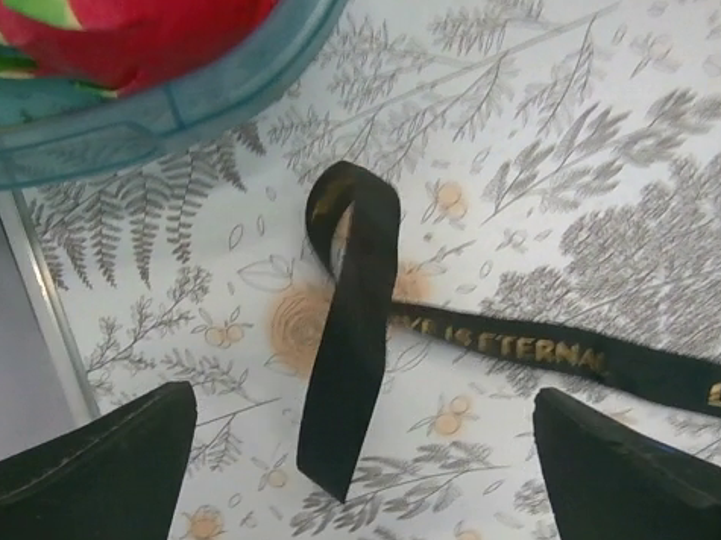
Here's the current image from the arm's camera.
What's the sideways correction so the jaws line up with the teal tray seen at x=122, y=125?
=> 3.2 inches left
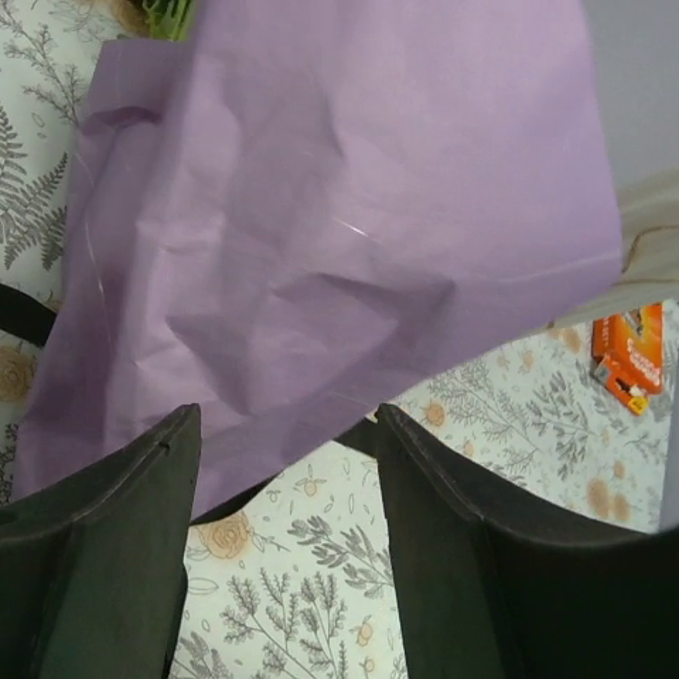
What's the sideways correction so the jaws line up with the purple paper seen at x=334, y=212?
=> 0.6 inches right
